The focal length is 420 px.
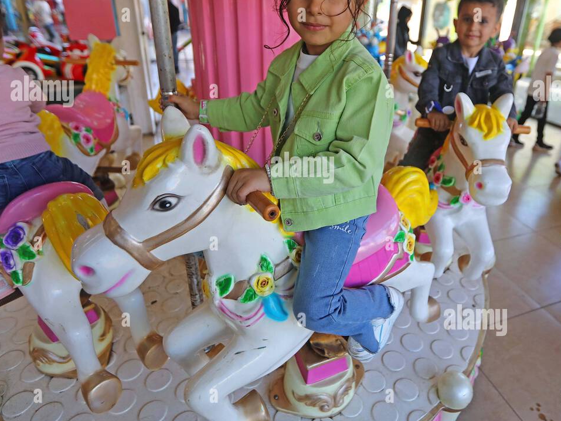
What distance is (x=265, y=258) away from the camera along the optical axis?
99 centimetres

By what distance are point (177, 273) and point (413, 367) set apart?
1.08 m

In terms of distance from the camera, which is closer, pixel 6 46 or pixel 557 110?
pixel 6 46

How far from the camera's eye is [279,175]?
0.84 meters

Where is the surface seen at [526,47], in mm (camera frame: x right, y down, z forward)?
(4047, -2672, 6625)

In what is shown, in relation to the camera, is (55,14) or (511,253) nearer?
(511,253)

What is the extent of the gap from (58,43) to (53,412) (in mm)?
5439

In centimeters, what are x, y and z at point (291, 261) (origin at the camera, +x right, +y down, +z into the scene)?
(3, 12, 104)

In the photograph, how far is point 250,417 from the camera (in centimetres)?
117

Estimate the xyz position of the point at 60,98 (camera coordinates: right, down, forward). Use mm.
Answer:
(-1646, -847, 3232)

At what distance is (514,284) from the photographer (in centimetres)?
225

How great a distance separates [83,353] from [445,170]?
4.44 feet

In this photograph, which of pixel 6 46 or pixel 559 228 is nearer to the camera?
pixel 559 228

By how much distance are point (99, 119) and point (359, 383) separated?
6.40 ft

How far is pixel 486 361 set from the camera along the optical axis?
1.77 metres

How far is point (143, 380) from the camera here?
1.44 meters

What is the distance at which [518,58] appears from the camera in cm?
377

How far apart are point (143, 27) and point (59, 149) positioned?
2.36 m

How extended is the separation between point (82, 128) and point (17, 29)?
4467 millimetres

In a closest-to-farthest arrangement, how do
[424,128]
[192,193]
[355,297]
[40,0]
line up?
[192,193]
[355,297]
[424,128]
[40,0]

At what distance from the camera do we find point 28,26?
545 centimetres

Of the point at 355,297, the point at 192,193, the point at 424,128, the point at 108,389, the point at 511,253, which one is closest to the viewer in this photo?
the point at 192,193

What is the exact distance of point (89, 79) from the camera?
103 inches
